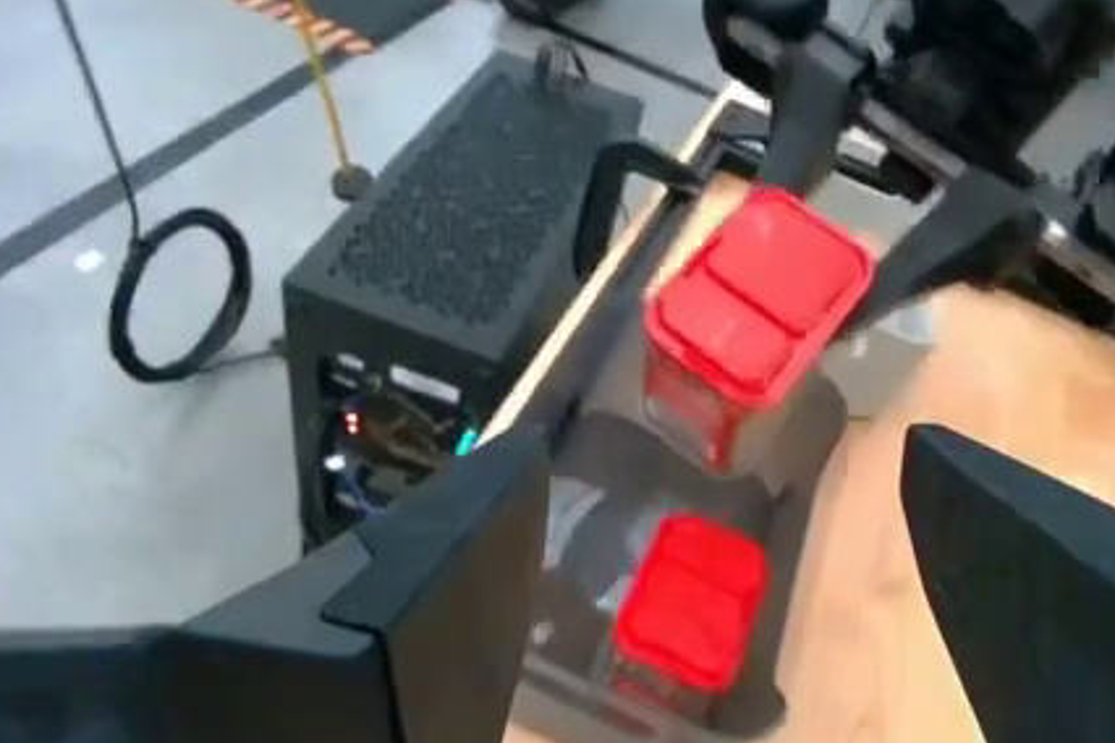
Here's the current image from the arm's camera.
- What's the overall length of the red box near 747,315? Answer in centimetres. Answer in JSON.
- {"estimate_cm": 8.9}
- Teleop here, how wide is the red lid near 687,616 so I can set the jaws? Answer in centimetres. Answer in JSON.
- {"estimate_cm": 4.7}
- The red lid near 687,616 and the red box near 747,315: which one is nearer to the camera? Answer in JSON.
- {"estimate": "red box"}
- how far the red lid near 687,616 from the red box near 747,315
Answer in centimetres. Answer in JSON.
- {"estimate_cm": 12.8}
